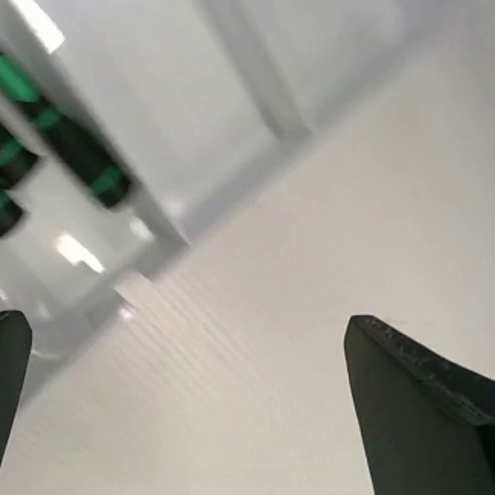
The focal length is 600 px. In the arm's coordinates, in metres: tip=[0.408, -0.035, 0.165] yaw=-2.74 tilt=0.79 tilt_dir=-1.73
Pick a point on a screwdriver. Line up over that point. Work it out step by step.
Screwdriver: at (73, 142)
Going straight down, the gripper lands at: (54, 233)
Error right in the image ≈ 0.007 m
Error up in the image ≈ 0.040 m
Image right, in the arm's axes = (cos(yaw), sin(yaw)) = (cos(-2.74), sin(-2.74)) = (-0.920, -0.391)
Image up, in the arm's axes = (-sin(yaw), cos(yaw)) = (0.391, -0.920)
Move = error right × image right + error up × image up = 0.007 × (-0.920, -0.391) + 0.040 × (0.391, -0.920) = (0.009, -0.040) m
New position = tip + move = (0.408, -0.035) + (0.009, -0.040) = (0.417, -0.075) m
Length of the move = √(0.009² + (-0.040)²) = 0.041 m
Lined up before the move (within 0.02 m)? 0.041 ≥ 0.02, so no
